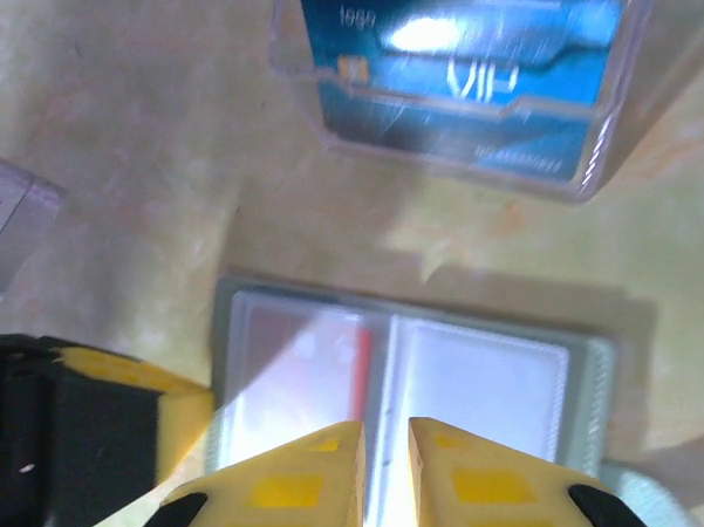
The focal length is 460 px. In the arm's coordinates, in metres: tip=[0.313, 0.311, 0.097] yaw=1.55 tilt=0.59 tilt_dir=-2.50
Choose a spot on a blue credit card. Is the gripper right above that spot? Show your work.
Blue credit card: at (469, 75)
Where the gripper would land: (465, 368)
Error right in the image ≈ 0.009 m
Error up in the image ≈ 0.092 m
Image right, in the arm's axes = (cos(yaw), sin(yaw)) = (cos(1.55), sin(1.55)) = (0.021, 1.000)
Image up, in the arm's axes = (-sin(yaw), cos(yaw)) = (-1.000, 0.021)
Move = error right · image right + error up · image up = 0.009 · (0.021, 1.000) + 0.092 · (-1.000, 0.021) = (-0.092, 0.011) m
Target = tip + move = (0.313, 0.311) + (-0.092, 0.011) = (0.221, 0.322) m
Length of the move = √((-0.092)² + 0.011²) = 0.093 m
Lined up (within 0.02 m)? 0.093 ≥ 0.02, so no
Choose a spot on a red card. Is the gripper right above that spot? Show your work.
Red card: at (364, 358)
Where the gripper would land: (465, 368)
Error right in the image ≈ -0.038 m
Error up in the image ≈ 0.002 m
Image right, in the arm's axes = (cos(yaw), sin(yaw)) = (cos(1.55), sin(1.55)) = (0.021, 1.000)
Image up, in the arm's axes = (-sin(yaw), cos(yaw)) = (-1.000, 0.021)
Move = error right · image right + error up · image up = -0.038 · (0.021, 1.000) + 0.002 · (-1.000, 0.021) = (-0.003, -0.038) m
Target = tip + move = (0.313, 0.311) + (-0.003, -0.038) = (0.310, 0.273) m
Length of the move = √((-0.003)² + (-0.038)²) = 0.038 m
Lined up (within 0.02 m)? 0.038 ≥ 0.02, so no
